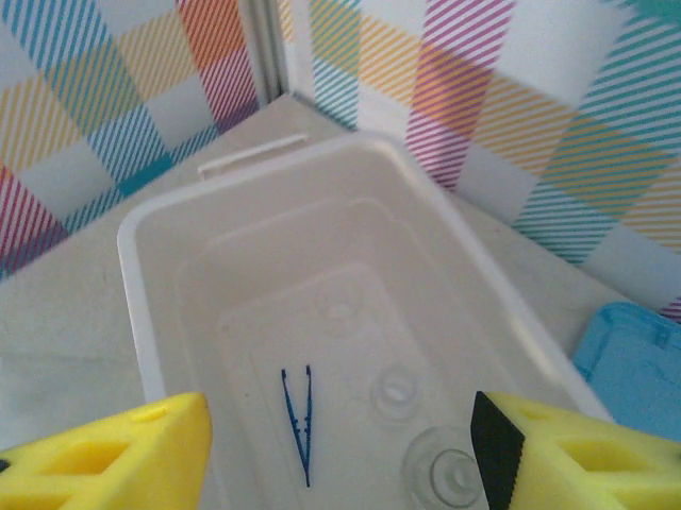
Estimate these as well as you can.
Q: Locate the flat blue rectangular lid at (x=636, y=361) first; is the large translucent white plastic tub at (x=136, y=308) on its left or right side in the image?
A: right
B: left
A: B: left
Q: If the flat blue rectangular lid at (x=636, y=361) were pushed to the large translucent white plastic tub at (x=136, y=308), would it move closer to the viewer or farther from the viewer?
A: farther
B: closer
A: B: closer
